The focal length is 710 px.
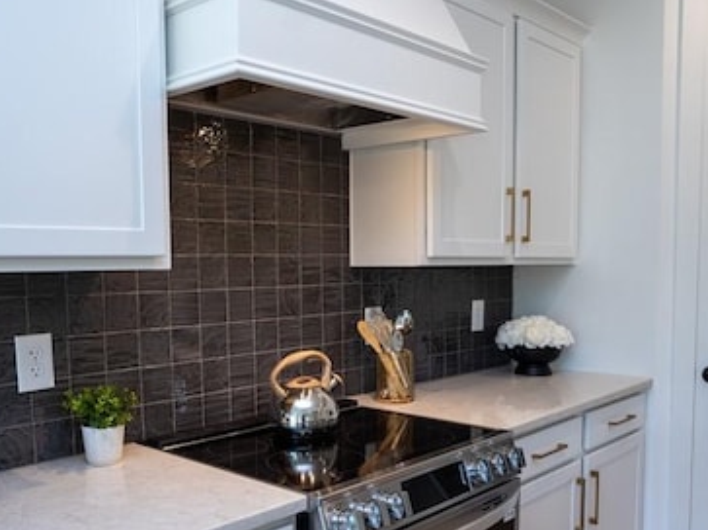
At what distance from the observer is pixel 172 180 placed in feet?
6.11

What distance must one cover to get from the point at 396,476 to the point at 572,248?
1644 mm

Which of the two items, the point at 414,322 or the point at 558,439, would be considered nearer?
the point at 558,439

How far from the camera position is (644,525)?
2681mm

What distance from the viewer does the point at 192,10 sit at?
1.47m

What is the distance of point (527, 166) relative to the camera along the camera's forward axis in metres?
2.60

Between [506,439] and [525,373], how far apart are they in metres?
0.98

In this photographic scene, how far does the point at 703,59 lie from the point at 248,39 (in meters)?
1.98

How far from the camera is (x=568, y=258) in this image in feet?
9.32

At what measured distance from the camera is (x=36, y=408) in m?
1.60

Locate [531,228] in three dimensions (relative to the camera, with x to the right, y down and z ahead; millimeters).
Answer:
(649, -127, 2633)

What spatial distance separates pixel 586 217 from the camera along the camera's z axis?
2.89 meters

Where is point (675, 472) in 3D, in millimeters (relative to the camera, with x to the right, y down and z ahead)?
(1219, 789, 2654)

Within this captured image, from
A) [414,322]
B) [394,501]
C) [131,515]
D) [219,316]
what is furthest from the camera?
[414,322]

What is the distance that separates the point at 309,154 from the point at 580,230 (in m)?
1.26

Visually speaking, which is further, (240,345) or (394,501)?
(240,345)

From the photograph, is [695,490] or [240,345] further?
[695,490]

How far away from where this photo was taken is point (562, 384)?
256 cm

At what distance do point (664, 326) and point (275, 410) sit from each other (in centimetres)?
162

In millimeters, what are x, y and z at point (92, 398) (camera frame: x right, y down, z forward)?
(-583, 299, 1567)

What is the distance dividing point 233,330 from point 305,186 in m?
0.52

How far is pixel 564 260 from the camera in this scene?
2.83 metres

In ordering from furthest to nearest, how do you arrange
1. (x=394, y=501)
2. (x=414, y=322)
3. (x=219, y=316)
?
(x=414, y=322) → (x=219, y=316) → (x=394, y=501)
